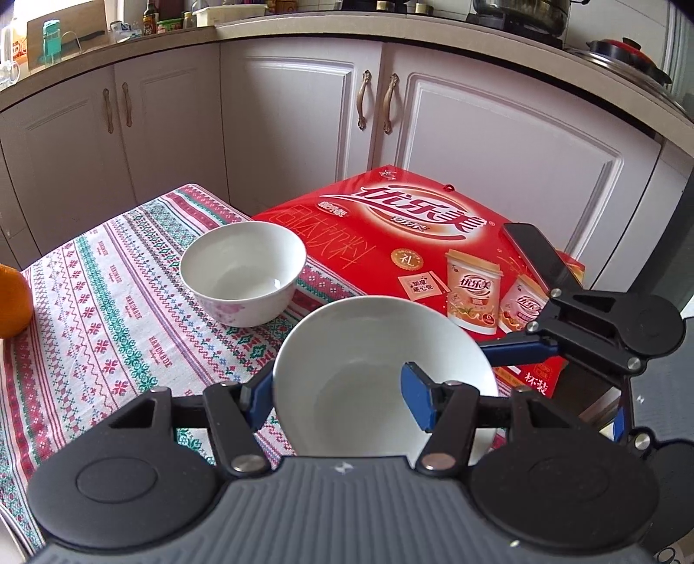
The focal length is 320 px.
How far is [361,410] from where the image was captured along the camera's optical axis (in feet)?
0.526

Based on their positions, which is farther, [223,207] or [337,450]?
[223,207]

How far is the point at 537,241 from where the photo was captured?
438 millimetres

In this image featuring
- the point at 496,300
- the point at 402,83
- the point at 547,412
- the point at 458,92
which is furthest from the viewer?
the point at 402,83

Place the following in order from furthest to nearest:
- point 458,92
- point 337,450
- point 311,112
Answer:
point 311,112
point 458,92
point 337,450

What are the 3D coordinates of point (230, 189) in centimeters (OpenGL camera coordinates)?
(-45.2, 40.7, -119.2)

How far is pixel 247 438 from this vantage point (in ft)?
0.222

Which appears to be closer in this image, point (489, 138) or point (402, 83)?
point (489, 138)

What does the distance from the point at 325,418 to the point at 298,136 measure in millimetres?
837

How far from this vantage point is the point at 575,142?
0.422 metres

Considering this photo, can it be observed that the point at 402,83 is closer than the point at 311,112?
Yes

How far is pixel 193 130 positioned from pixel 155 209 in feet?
2.322

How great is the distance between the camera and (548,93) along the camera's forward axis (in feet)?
1.325

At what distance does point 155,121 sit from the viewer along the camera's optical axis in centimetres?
78.2

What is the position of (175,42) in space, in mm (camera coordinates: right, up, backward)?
(-491, 730, -637)

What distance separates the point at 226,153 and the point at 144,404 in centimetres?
120.3

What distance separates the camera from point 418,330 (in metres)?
0.172

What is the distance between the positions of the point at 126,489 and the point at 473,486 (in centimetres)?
6.8

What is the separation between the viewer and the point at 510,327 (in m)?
0.324

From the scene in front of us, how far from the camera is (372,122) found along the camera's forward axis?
65.7 centimetres

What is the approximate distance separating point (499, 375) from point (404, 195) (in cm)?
33.3

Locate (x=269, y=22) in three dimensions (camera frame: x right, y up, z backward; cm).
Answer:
(-18.8, 68.1, -59.1)
